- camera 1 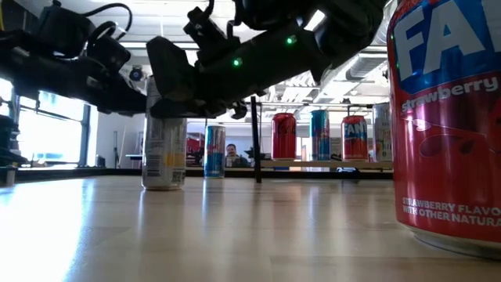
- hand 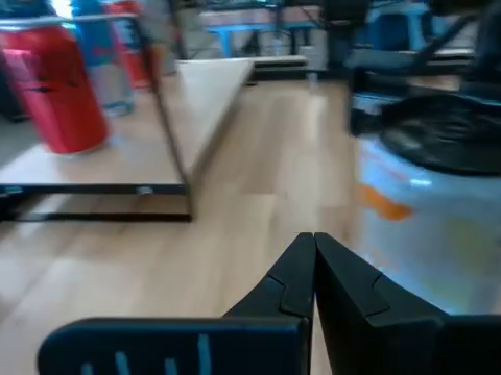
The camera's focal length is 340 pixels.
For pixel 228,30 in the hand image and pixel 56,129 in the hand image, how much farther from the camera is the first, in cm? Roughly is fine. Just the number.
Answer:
134
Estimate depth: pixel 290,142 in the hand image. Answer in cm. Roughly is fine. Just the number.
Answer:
44
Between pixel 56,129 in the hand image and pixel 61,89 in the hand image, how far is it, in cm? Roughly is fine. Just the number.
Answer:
4
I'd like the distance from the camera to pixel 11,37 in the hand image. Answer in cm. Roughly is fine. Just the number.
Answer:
30
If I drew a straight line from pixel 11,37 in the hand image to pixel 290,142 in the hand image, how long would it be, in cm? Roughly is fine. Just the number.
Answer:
29
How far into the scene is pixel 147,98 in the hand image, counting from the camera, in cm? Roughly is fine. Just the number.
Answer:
50
